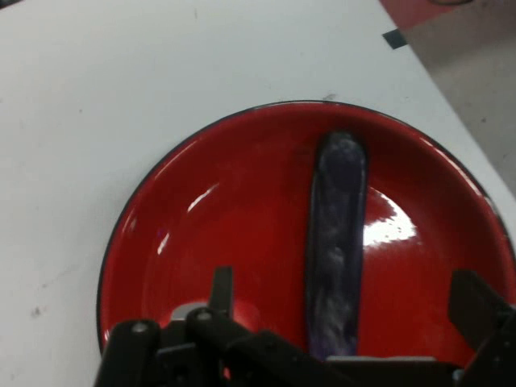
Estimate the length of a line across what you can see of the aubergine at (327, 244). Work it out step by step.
Actual span ≈ 3.5 cm
Endpoints: (306, 243), (362, 247)
Span in pixels = √((362 − 306)² + (247 − 243)²) = 56 px
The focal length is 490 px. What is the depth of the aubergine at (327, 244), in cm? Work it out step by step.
Depth = focal length × actual span ÷ span in pixels = 490 × 3.5 ÷ 56 = 30.6 cm
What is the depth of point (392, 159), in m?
0.332
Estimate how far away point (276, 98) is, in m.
0.394
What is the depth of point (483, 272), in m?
0.290
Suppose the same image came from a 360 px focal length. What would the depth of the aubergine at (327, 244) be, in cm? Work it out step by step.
Depth = focal length × actual span ÷ span in pixels = 360 × 3.5 ÷ 56 = 22.5 cm
